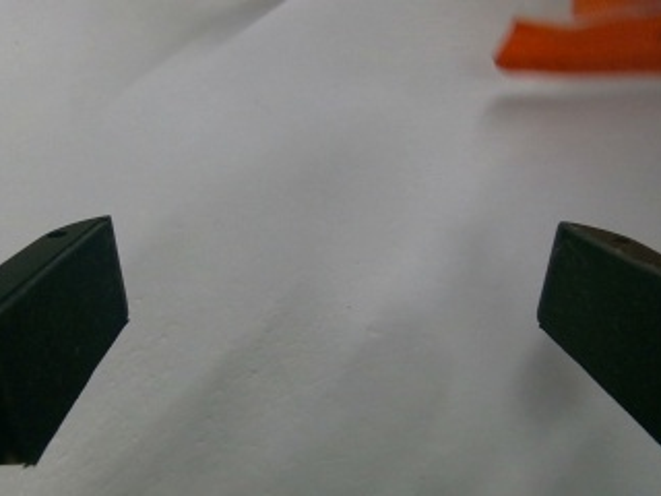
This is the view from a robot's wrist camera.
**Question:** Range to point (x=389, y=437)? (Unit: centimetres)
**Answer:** Depth: 11.6 cm.

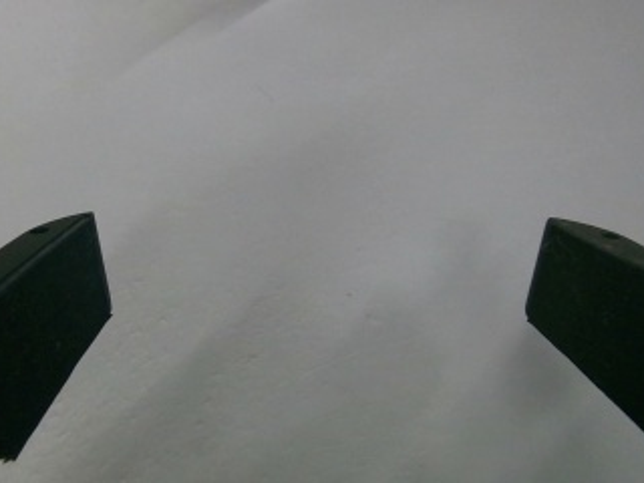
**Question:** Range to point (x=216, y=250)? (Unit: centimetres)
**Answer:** Depth: 14.0 cm.

